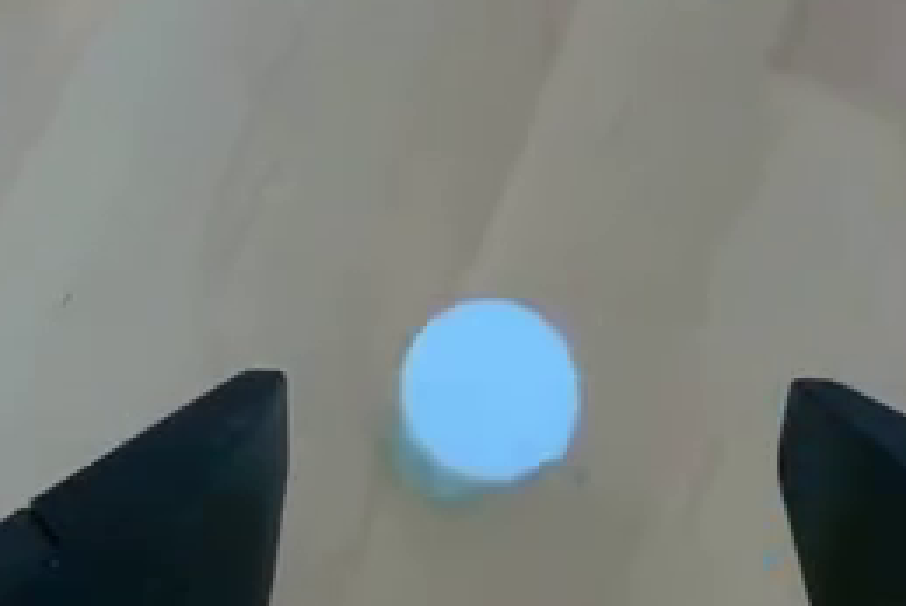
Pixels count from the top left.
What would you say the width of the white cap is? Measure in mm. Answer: 26
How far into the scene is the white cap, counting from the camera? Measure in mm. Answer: 164
